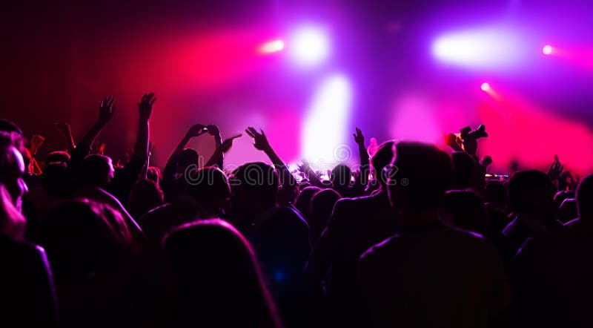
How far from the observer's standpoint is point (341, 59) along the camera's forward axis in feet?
44.0

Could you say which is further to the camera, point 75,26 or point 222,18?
point 222,18

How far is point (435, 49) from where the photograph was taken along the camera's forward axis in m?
13.1

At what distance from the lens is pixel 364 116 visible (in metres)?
13.8

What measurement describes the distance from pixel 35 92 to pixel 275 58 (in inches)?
261

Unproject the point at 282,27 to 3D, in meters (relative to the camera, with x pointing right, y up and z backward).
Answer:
(-0.39, 3.87, -12.04)

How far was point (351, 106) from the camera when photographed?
45.6 feet

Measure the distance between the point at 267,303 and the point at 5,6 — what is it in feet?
29.1

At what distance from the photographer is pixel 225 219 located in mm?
2895

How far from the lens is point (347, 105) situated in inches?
550

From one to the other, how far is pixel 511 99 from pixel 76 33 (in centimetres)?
1186

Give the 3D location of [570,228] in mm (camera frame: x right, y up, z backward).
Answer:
(1208, -283, -1876)

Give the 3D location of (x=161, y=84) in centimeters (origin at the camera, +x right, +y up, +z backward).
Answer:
(-343, 200, -1079)

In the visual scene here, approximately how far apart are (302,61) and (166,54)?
4428 millimetres

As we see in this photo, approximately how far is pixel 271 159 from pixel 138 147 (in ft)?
3.92

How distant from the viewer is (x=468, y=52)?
13281 millimetres

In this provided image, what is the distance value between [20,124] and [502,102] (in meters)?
12.7

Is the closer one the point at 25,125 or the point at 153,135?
the point at 25,125

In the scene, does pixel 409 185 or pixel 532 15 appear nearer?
pixel 409 185

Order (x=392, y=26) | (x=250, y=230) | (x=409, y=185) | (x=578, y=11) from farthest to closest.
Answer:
(x=392, y=26), (x=578, y=11), (x=250, y=230), (x=409, y=185)

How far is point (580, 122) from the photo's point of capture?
1178 centimetres

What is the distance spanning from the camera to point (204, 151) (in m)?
11.6

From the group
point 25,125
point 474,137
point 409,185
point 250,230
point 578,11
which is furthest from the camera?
point 578,11
